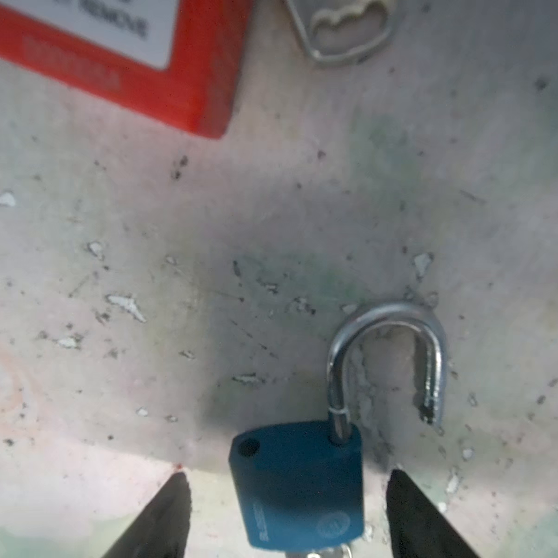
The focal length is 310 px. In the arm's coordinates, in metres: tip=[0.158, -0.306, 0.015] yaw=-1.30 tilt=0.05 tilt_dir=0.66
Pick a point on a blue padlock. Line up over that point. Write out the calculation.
Blue padlock: at (295, 466)
Spot straight below the gripper: (282, 486)
Offset right in the picture ≈ 0.004 m
Offset up in the picture ≈ 0.013 m
Picture right, in the arm's axes = (cos(yaw), sin(yaw)) = (cos(-1.30), sin(-1.30)) = (0.267, -0.964)
Picture up, in the arm's axes = (-sin(yaw), cos(yaw)) = (0.964, 0.267)
Move = offset right · picture right + offset up · picture up = 0.004 · (0.267, -0.964) + 0.013 · (0.964, 0.267) = (0.014, 0.000) m
New position = tip + move = (0.158, -0.306) + (0.014, 0.000) = (0.172, -0.306) m
Distance to move = √(0.014² + 0.000²) = 0.014 m
Lined up to begin with (within 0.02 m)? 0.014 < 0.02, so yes
